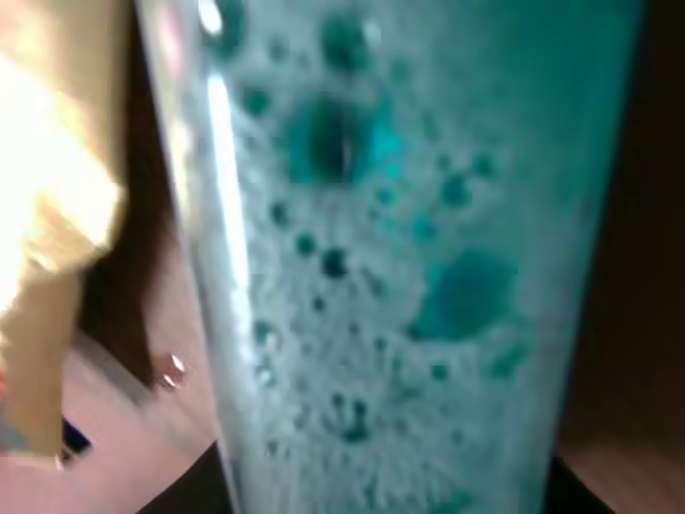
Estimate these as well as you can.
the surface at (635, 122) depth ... 67 mm
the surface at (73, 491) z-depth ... 164 mm
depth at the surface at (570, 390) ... 88 mm
